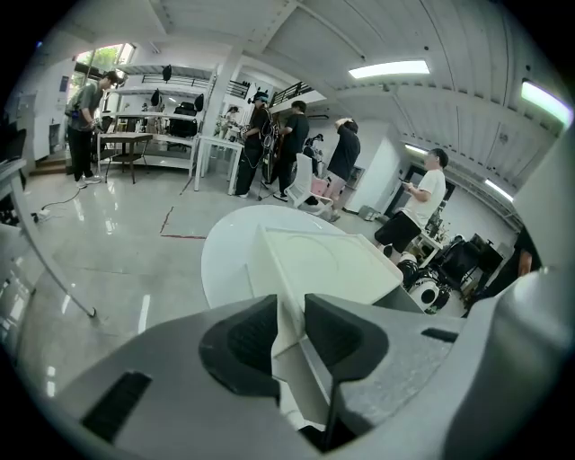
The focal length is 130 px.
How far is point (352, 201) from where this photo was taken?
3.724 meters

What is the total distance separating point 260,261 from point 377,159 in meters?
4.329

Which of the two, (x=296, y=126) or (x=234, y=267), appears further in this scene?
(x=296, y=126)

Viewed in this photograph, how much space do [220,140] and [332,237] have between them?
2009 mm

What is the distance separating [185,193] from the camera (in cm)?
155.8

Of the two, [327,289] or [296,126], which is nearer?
[327,289]

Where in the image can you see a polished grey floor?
(98, 252)

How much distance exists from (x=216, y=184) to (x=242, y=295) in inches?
95.76

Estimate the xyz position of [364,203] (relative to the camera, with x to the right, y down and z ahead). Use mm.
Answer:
(2433, -826, 4027)

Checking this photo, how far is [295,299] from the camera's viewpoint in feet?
0.375

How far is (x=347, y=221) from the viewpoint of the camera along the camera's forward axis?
10.452ft

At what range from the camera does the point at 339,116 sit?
3748mm

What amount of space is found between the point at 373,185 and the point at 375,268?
14.726 ft

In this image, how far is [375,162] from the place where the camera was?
10.293ft

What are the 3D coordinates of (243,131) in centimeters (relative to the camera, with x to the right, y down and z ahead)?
(-61.7, -133.6, 157.8)

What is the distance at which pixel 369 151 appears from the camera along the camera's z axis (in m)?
3.098

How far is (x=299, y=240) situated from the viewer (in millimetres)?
201

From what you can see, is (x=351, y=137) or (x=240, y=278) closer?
(x=240, y=278)
